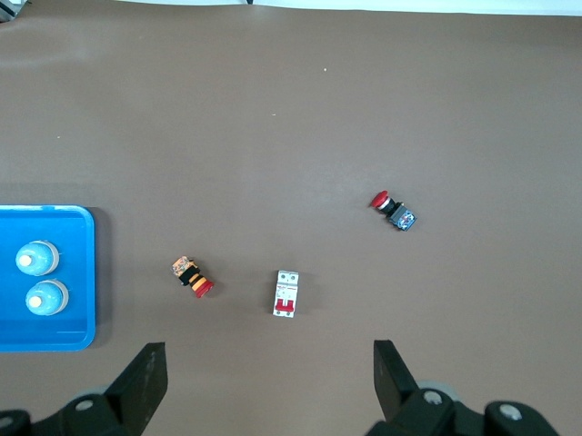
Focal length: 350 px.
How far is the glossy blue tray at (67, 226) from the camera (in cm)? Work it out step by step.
Real size: about 26.1 cm
Edge pixels: (47, 205), (47, 351)
Apparent size = 351 - 205 = 146 px
Depth = focal length * real size / apparent size = 350 * 26.1 / 146 = 62.6 cm
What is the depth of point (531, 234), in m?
0.659
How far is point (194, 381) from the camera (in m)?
0.659
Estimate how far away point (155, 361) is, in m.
0.136
